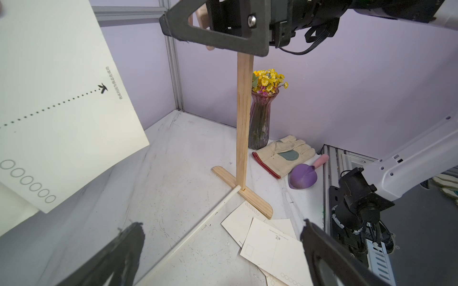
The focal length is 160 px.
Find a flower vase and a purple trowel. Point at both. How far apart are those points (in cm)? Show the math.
Flower vase: pixel (260, 112), depth: about 56.2 cm
Purple trowel: pixel (303, 177), depth: about 51.2 cm
Gap in the image plane: about 23.7 cm
Depth gap = 56.2 - 51.2 = 5.0 cm
Distance = sqrt(gap in the image plane^2 + depth gap^2) = sqrt(23.7^2 + 5.0^2) = 24.2 cm
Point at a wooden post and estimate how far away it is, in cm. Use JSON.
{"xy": [242, 156], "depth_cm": 41.5}
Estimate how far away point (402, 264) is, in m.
0.362
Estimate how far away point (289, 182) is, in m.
0.519
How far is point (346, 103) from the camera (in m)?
0.564
